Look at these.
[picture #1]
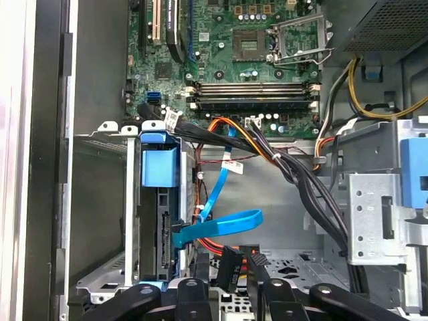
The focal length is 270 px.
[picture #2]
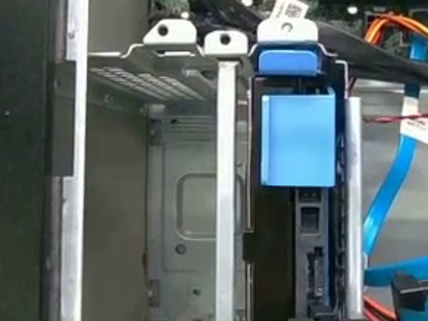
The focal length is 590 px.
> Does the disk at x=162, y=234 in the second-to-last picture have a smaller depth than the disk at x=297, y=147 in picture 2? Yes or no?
no
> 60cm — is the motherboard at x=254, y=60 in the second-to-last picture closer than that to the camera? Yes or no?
yes
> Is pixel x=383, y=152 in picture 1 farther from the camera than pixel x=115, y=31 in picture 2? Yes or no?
no
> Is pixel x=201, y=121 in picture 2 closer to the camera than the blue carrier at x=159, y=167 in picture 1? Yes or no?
no
